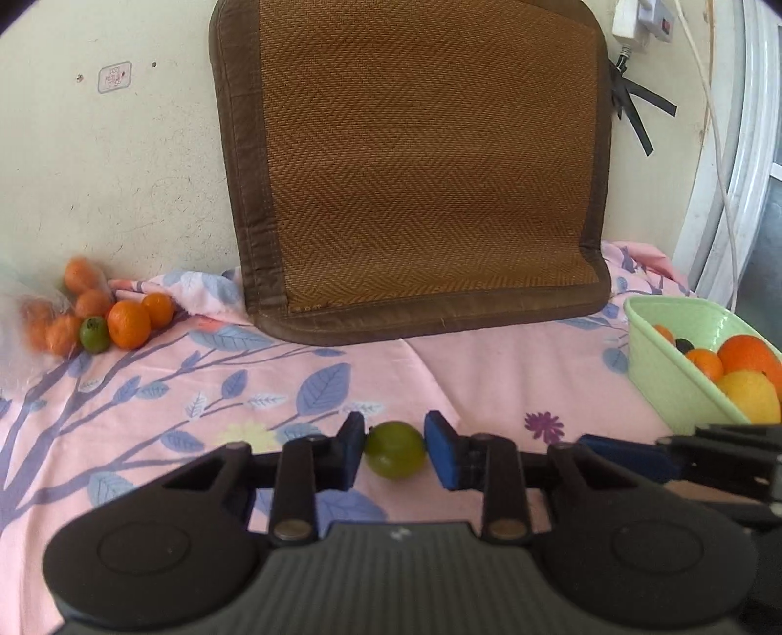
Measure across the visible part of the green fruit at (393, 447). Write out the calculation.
Actual size ≈ 2.6 cm
Edges: (388, 421), (400, 480)
Size in the image = √((400 − 388)² + (480 − 421)²) = 60 px
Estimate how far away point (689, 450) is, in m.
0.127
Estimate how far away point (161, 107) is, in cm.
19.8
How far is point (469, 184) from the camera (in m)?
0.298
